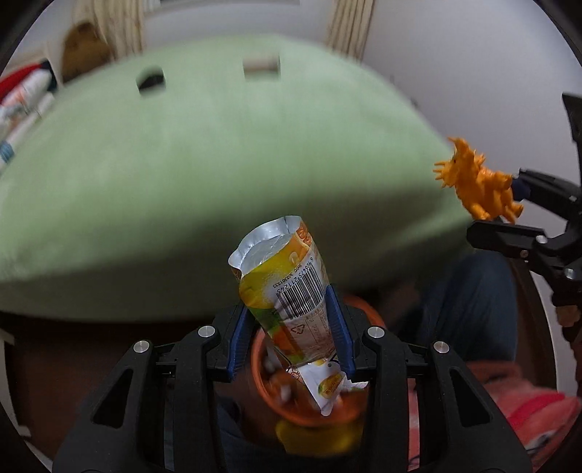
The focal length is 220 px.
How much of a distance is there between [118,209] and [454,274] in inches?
18.12

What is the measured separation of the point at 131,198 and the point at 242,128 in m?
0.14

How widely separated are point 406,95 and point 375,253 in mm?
1948

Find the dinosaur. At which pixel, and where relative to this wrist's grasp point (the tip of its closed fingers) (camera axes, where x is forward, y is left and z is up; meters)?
[477,185], offset (-0.040, -0.103, 0.063)

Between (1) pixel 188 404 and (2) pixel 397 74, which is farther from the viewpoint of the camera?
(2) pixel 397 74

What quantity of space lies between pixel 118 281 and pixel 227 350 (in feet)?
0.67

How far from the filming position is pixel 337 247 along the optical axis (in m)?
0.25

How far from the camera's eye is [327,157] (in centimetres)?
21.6

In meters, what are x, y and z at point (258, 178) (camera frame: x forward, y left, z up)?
(0.194, 0.031, 0.052)

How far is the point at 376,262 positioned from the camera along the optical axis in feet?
0.97

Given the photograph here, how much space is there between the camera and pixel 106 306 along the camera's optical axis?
0.22 m

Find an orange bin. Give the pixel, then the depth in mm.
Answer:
(256, 368), 305 mm

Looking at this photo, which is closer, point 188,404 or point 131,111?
point 188,404

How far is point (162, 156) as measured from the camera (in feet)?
0.65

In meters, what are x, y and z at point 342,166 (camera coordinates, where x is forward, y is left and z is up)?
(0.213, -0.050, 0.071)

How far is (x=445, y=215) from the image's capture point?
25.6 cm

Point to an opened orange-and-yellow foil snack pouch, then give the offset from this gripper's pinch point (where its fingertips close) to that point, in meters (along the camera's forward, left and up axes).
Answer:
(280,269), offset (-0.039, 0.005, 0.021)

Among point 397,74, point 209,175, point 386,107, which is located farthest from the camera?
point 397,74

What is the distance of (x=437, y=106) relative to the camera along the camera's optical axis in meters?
1.22

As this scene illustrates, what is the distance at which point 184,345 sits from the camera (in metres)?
0.07
